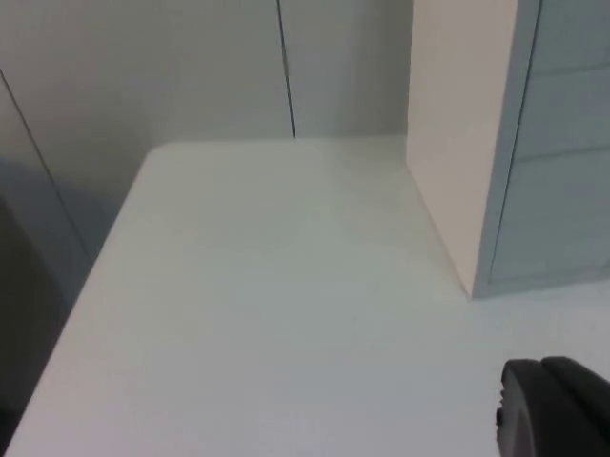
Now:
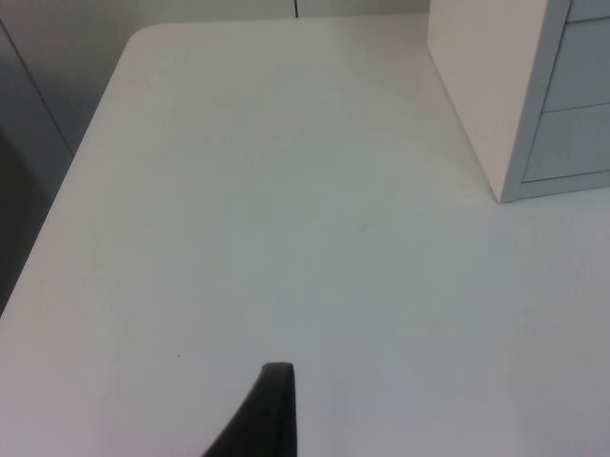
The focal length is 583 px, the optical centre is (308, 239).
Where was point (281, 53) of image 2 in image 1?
[280, 168]
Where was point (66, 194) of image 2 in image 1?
[91, 295]
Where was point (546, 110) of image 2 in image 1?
[502, 224]
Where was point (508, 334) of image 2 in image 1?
[480, 417]
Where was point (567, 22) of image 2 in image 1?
[511, 157]
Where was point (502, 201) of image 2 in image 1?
[473, 298]
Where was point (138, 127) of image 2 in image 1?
[155, 234]
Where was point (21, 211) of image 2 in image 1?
[35, 307]
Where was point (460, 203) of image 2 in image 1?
[437, 300]
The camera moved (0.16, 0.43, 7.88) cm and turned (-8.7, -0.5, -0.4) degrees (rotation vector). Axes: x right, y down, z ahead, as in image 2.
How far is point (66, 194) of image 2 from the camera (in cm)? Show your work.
In image 1: (91, 295)
Lens distortion: small
Corrected for the turn = (91, 295) rotated by (8.7, 0.5, 0.4) degrees = (97, 205)
Disparity in x = 97 - 66 = 31 px
Pixels from centre = 97 - 308 = -211 px
Depth = (focal length * move right - pixels from centre * move ahead) / disparity = (583 * 0.16 - (-211) * 7.88) / 31 = (93.28 - (-1662.68)) / 31 = 1755.96 / 31 = 56.6 cm
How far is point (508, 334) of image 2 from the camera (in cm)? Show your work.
In image 1: (480, 417)
Lens distortion: small
Corrected for the turn = (480, 417) rotated by (8.7, 0.5, 0.4) degrees = (479, 325)
Disparity in x = 479 - 508 = -29 px
Pixels from centre = 479 - 308 = 171 px
Depth = (focal length * move right - pixels from centre * move ahead) / disparity = (583 * 0.16 - 171 * 7.88) / (-29) = (93.28 - 1347.48) / (-29) = -1254.2 / (-29) = 43.2 cm
